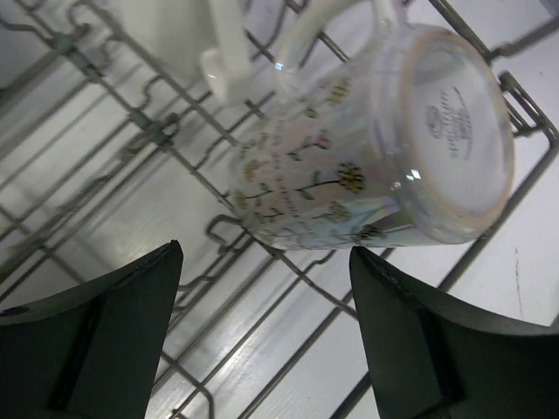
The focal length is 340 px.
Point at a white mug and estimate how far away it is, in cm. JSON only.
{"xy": [393, 154], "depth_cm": 10.9}
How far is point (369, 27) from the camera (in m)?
0.32
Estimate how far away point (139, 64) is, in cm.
27.1
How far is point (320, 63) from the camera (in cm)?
30.6
